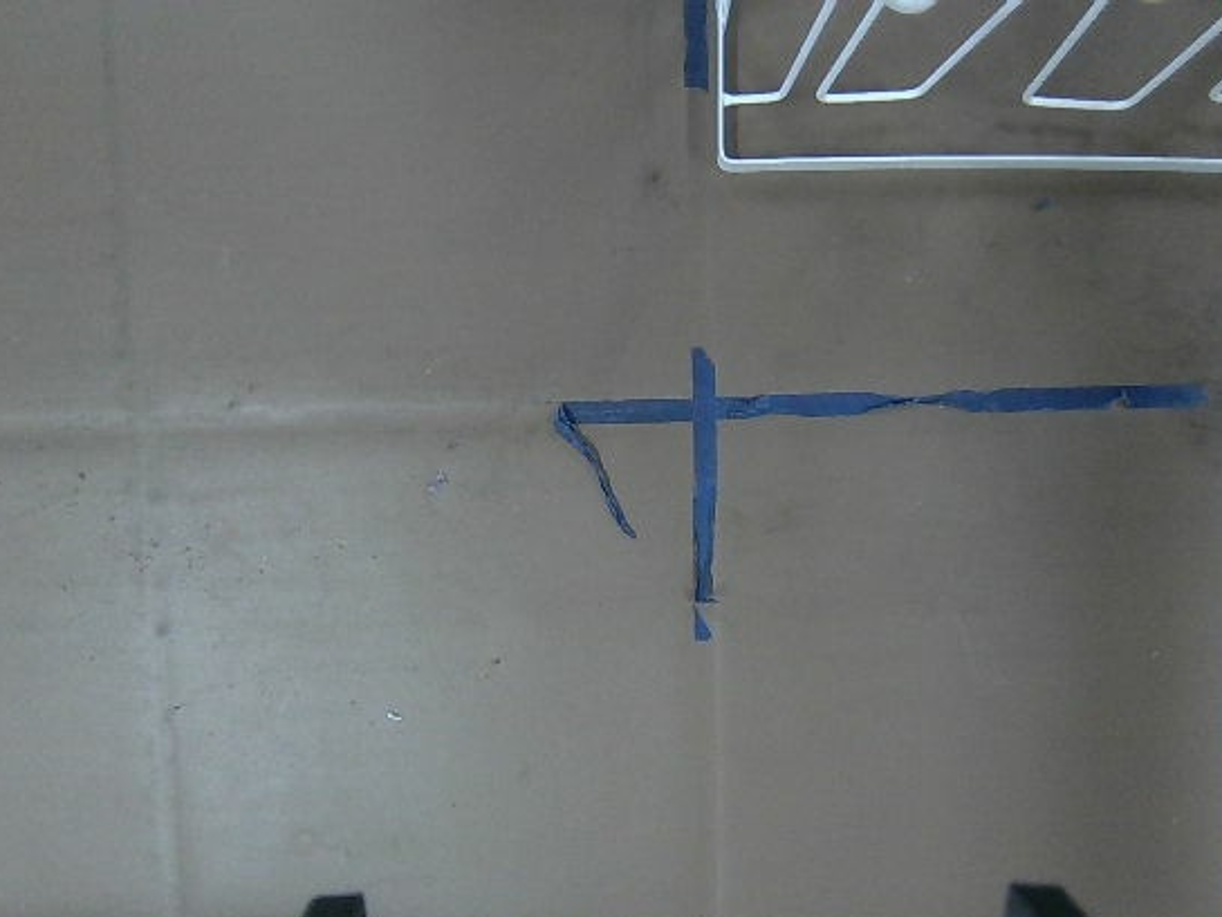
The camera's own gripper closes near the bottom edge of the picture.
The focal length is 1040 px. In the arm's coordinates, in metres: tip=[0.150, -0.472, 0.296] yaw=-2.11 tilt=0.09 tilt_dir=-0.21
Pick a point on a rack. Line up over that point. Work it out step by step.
Rack: pixel (978, 160)
Spot straight below the gripper: (654, 651)
Offset right in the image ≈ 0.142 m
Offset up in the image ≈ 0.207 m
Image right, in the arm's axes = (cos(yaw), sin(yaw)) = (cos(-2.11), sin(-2.11)) = (-0.513, -0.858)
Image up, in the arm's axes = (-sin(yaw), cos(yaw)) = (0.858, -0.513)
Move = offset right × image right + offset up × image up = 0.142 × (-0.513, -0.858) + 0.207 × (0.858, -0.513) = (0.105, -0.228) m
Target = tip + move = (0.150, -0.472) + (0.105, -0.228) = (0.255, -0.700) m
Distance to move = √(0.105² + (-0.228)²) = 0.251 m
Lined up before moving (within 0.02 m)? 0.251 ≥ 0.02, so no
